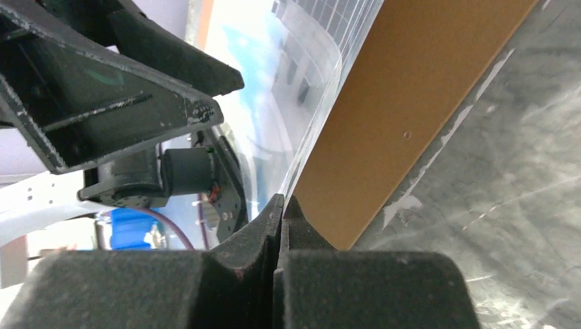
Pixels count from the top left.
- Need the farther of the spot at (225,51) and the spot at (405,39) from the camera.
- The spot at (225,51).
- Measure how much further back the spot at (149,120) is relative to the spot at (68,284).
- About 0.120 m.
- Next, the distance between the spot at (387,35) and the spot at (405,39).
- About 0.013 m.
- Please tell me whether the spot at (113,113) or the spot at (387,35) is farther from the camera.
- The spot at (387,35).
